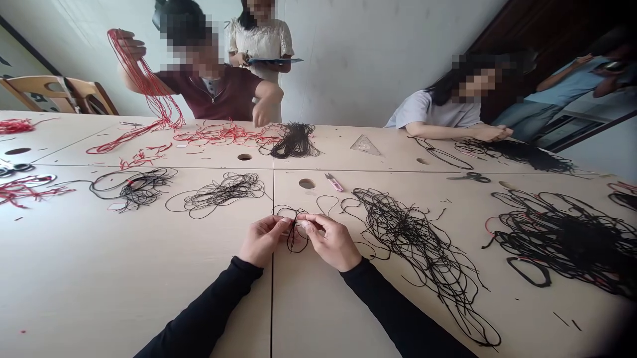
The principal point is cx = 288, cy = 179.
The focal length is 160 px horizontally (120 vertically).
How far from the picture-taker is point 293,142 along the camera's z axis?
0.675m

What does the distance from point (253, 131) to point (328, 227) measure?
0.678 metres

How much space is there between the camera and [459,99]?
0.772 metres

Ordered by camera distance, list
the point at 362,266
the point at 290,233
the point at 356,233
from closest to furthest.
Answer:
the point at 362,266 < the point at 290,233 < the point at 356,233

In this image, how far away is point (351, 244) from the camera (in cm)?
25.5

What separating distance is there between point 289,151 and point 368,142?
1.317 ft

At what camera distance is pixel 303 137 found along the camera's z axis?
2.390 ft

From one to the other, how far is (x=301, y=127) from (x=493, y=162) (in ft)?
2.843

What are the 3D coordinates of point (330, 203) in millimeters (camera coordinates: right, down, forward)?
(110, 83, 414)

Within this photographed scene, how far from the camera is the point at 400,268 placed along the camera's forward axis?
29.8 centimetres

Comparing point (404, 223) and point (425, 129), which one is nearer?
point (404, 223)

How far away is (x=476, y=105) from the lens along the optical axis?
892mm

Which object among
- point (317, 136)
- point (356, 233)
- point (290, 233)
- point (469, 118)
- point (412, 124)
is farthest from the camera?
point (469, 118)

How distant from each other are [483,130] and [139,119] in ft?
5.609

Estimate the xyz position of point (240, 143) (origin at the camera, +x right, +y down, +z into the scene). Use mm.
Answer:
(-198, -197, 647)

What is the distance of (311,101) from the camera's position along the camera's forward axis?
163.0 centimetres

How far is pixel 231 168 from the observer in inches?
20.20

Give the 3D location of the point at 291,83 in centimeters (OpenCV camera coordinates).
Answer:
(2.7, -123.2, 150.8)

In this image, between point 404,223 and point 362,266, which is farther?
point 404,223

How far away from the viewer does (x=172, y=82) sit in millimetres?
787

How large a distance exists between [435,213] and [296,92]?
174.0 centimetres

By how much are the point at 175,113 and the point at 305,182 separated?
0.707 meters

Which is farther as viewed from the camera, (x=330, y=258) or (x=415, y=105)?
(x=415, y=105)
